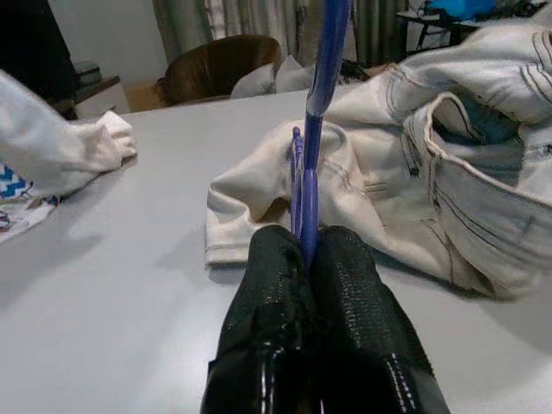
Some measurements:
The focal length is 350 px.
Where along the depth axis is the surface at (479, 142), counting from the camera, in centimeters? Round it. Its depth is about 29 centimeters.
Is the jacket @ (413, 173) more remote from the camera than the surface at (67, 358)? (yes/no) Yes.
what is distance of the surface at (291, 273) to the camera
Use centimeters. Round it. I'd estimate 7 centimeters.
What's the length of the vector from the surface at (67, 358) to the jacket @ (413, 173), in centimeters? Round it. I'd say 29 centimeters.
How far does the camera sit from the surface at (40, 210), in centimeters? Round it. Estimated at 39 centimeters.
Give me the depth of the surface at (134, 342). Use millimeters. Depth: 228 millimeters.
